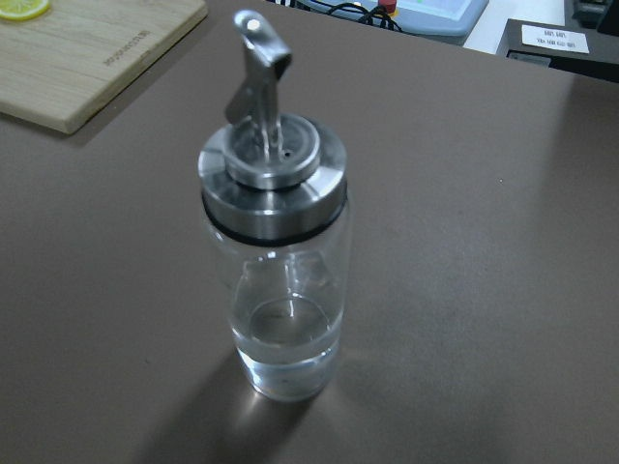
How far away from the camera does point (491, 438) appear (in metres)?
0.251

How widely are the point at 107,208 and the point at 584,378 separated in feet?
1.162

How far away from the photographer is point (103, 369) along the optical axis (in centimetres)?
27.5

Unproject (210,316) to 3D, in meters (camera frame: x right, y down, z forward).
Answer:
(-0.066, 0.057, 0.296)

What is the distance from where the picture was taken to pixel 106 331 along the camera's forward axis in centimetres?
29.1

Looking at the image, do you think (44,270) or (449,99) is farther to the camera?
(449,99)

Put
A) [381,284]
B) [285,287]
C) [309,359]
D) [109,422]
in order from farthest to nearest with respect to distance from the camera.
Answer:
[381,284], [109,422], [309,359], [285,287]

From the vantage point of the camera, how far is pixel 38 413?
25.9 cm

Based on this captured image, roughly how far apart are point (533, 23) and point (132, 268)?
58.1cm

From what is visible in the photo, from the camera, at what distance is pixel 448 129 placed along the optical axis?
40.9cm

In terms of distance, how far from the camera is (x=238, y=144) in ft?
0.475

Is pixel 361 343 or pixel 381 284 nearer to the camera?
pixel 361 343

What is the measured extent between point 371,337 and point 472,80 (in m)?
0.303

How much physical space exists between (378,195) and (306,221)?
8.70 inches

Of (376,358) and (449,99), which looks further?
(449,99)

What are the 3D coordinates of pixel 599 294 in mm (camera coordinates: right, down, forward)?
(197, 44, 305)

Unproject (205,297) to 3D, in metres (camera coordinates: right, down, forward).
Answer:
(-0.072, 0.046, 0.306)

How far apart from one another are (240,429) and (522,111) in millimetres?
371

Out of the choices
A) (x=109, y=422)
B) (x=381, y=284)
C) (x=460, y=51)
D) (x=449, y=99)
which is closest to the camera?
(x=109, y=422)

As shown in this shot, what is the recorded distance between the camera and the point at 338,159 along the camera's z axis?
0.152 metres

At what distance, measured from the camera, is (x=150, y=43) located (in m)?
0.468

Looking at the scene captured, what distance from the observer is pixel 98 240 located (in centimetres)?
33.5

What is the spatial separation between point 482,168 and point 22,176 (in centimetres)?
38.7
